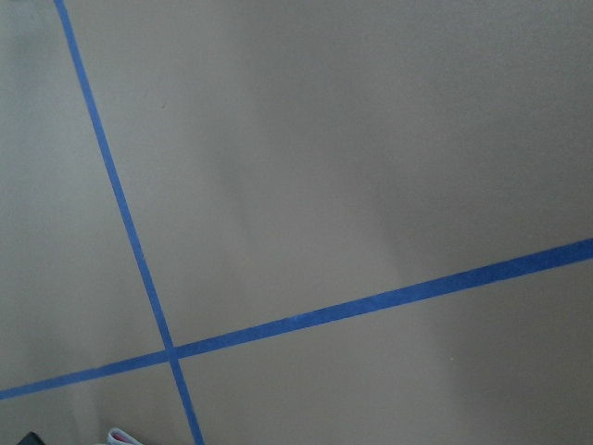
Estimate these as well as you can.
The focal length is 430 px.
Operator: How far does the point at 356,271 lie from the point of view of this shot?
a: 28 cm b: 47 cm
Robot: a
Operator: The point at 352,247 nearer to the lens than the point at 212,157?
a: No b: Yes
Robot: b
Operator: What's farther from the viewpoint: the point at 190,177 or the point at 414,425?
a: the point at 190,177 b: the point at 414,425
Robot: a
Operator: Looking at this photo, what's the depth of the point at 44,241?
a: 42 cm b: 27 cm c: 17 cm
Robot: a
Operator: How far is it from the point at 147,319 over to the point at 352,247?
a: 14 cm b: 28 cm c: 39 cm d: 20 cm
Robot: d
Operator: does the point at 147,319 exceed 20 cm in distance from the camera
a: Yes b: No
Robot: a
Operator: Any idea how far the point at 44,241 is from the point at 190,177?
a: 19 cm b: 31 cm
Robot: a
